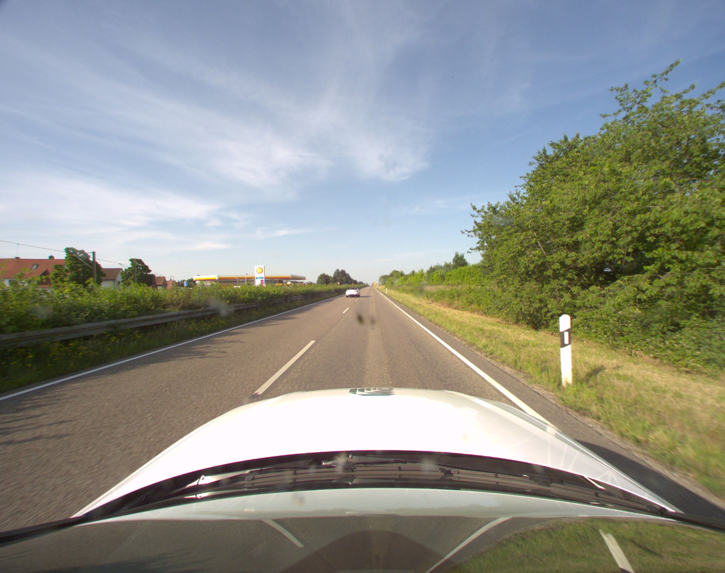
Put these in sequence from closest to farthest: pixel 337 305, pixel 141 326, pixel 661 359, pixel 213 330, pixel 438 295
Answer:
pixel 661 359 → pixel 141 326 → pixel 213 330 → pixel 337 305 → pixel 438 295

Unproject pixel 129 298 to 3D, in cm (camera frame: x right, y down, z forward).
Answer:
(-671, 37, 764)

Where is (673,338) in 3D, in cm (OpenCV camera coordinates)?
(751, 130, 666)

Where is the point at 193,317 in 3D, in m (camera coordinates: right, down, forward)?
(-6.23, 1.16, 9.72)

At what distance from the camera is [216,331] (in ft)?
32.8

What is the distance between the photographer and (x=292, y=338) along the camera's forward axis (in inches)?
323

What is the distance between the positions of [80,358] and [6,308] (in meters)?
1.47

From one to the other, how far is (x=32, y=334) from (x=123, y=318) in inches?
73.1

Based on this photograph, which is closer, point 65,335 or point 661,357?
point 65,335

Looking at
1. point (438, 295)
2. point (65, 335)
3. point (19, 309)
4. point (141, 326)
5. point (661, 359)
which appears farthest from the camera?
point (438, 295)

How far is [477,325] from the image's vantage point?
10.1 m

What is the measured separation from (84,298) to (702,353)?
15.6m

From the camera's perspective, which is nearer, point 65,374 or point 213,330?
point 65,374

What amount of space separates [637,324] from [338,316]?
11053mm

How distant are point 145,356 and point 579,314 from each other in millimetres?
11754

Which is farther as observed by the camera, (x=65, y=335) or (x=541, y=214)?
(x=541, y=214)

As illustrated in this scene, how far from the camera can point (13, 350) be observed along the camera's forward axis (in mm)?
4842

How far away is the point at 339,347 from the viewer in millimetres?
6798

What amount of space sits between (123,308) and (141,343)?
1211 mm

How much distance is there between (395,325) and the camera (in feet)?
34.8

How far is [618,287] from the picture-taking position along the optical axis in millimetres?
6855

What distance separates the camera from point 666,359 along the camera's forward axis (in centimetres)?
618

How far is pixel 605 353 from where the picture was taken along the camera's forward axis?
6.75 m
